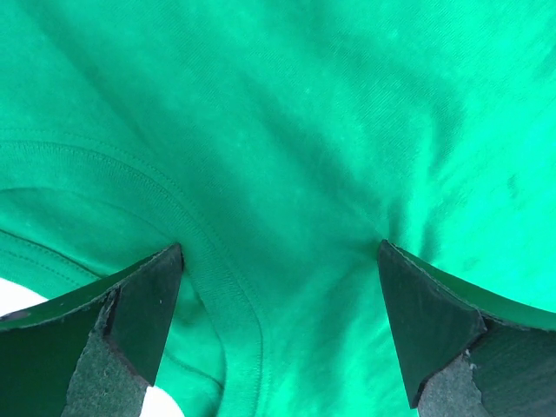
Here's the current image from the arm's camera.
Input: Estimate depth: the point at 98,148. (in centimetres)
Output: About 13.1 centimetres.
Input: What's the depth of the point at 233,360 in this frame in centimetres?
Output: About 16.7 centimetres.
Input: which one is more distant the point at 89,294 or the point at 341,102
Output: The point at 341,102.
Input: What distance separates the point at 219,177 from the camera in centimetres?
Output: About 13.6 centimetres.
